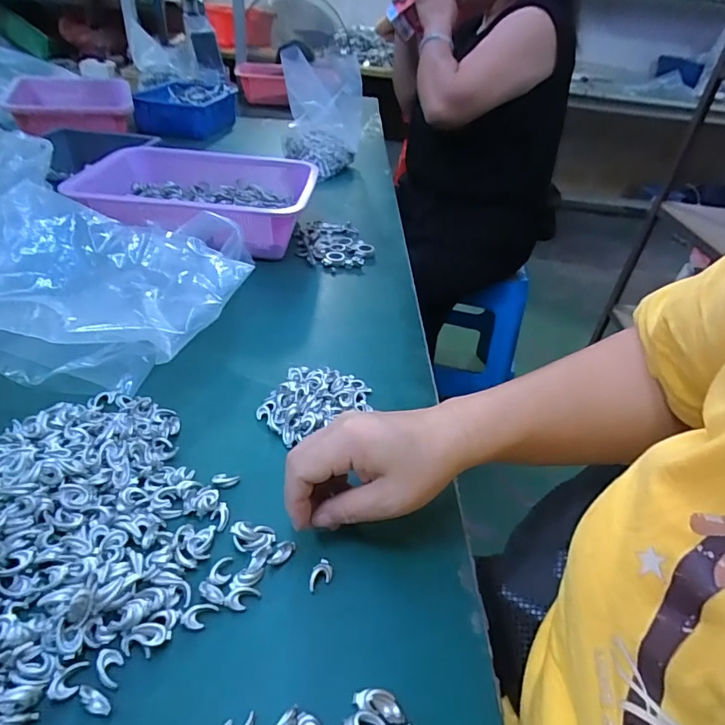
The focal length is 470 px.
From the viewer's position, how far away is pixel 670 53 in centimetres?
191.9

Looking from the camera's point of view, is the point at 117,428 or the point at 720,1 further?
the point at 720,1

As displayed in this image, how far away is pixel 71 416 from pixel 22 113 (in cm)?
81.7

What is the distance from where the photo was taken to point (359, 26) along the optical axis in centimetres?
216.5

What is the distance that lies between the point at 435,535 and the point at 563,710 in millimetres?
124

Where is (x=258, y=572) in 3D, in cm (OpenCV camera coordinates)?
(-6.5, 13.3, 29.6)

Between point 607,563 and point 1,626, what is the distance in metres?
0.311

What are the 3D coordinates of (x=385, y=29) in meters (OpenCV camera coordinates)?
(0.087, -1.249, 1.760)

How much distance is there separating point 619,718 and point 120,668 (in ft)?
0.785

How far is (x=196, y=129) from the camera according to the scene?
1.107 m

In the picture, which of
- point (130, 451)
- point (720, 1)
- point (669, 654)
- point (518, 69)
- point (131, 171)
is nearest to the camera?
point (669, 654)

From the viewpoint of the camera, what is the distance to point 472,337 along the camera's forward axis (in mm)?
1668

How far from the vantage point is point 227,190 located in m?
0.718

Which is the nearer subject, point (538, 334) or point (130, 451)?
point (130, 451)

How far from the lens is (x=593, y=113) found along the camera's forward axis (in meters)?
1.978

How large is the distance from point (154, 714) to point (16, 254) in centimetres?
43.6

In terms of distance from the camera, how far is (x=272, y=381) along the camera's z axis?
17.68 inches

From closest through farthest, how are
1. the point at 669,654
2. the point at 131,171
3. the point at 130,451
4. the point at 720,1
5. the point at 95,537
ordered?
the point at 669,654 < the point at 95,537 < the point at 130,451 < the point at 131,171 < the point at 720,1

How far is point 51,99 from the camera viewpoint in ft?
3.642

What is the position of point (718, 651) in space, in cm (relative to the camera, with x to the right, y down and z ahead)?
(11.1, 9.0, 14.6)

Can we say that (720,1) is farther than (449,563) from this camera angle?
Yes

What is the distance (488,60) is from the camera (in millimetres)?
827

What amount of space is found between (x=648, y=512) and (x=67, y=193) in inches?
25.52
